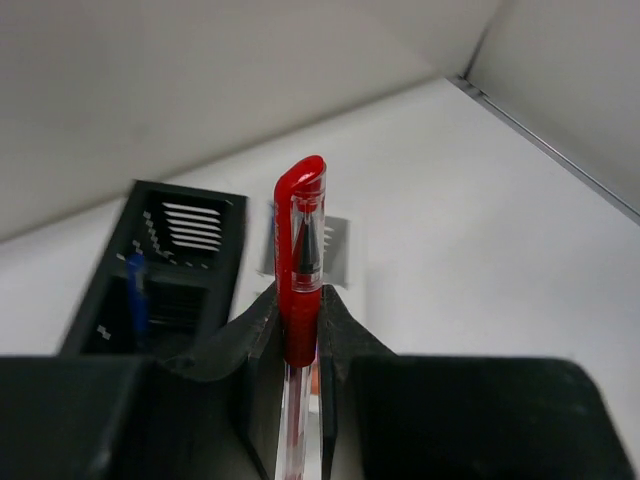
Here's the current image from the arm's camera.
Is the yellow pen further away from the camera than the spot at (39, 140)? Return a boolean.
No yellow pen visible
Estimate the distance between the camera and the black box. Round it.
0.44 m
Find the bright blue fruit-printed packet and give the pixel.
Not in view
